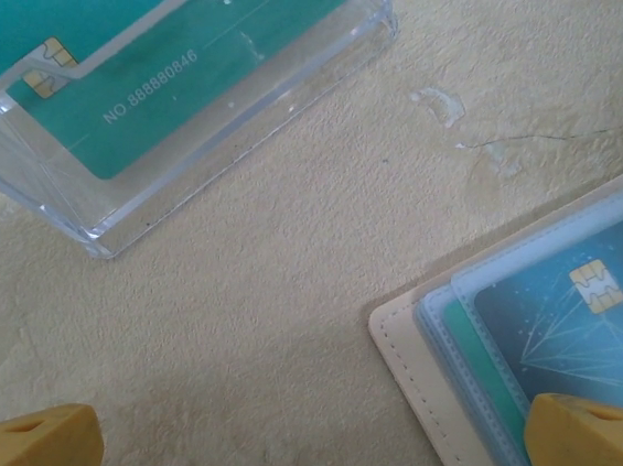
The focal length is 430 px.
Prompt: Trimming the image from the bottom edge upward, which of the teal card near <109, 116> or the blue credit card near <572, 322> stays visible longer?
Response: The teal card

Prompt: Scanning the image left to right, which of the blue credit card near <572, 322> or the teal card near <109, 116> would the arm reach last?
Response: The blue credit card

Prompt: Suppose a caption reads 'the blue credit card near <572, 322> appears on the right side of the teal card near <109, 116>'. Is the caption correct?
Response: Yes

